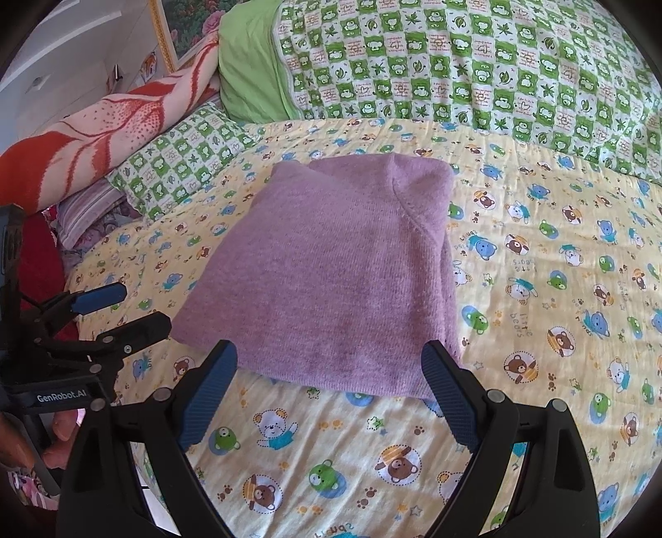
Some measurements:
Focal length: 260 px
larger camera distance the point at column 285, row 155 or the point at column 330, row 278	The point at column 285, row 155.
more distant: the point at column 539, row 227 or the point at column 444, row 269	The point at column 539, row 227.
Distance (the point at column 484, row 269, the point at column 444, row 269)	75 mm.
depth to the point at column 484, row 269	221 mm.
